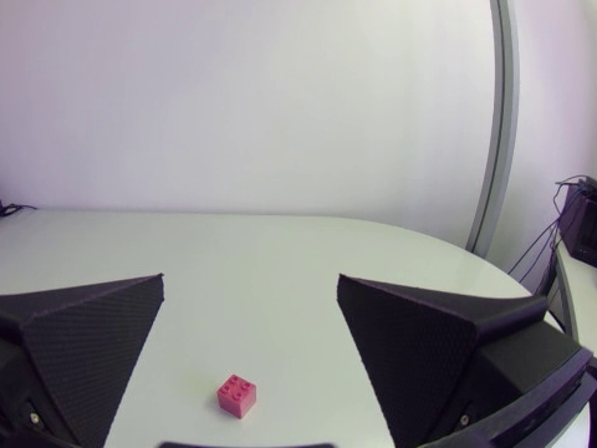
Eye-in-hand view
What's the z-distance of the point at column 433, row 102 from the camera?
about 70.4 cm
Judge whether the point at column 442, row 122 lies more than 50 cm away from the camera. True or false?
true
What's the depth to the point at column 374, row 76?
about 66.6 cm
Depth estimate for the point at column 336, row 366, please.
about 35.0 cm
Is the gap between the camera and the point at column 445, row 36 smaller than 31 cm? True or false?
false
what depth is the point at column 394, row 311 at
about 7.7 cm
